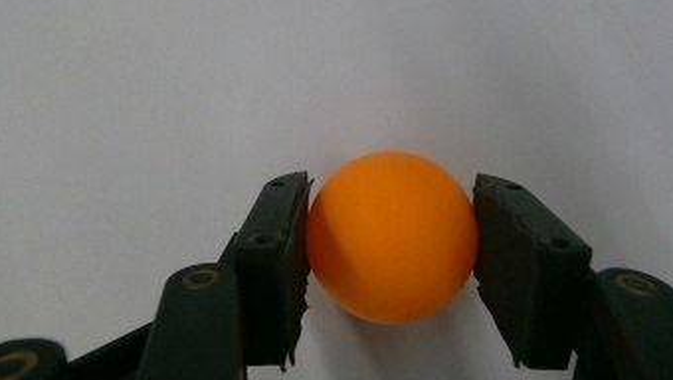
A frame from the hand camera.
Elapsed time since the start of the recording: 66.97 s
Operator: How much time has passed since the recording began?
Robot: 66.97 s
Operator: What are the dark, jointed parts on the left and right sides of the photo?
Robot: They are the two fingers of a gripper.
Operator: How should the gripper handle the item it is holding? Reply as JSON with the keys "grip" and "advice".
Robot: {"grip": "gentle", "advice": "Keep it centred between the two fingers and avoid squeezing hard, since a round item can slip out or be dented."}
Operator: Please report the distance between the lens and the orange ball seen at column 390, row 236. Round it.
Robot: Roughly 8 cm.
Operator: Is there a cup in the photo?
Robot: No, there is no cup in view.
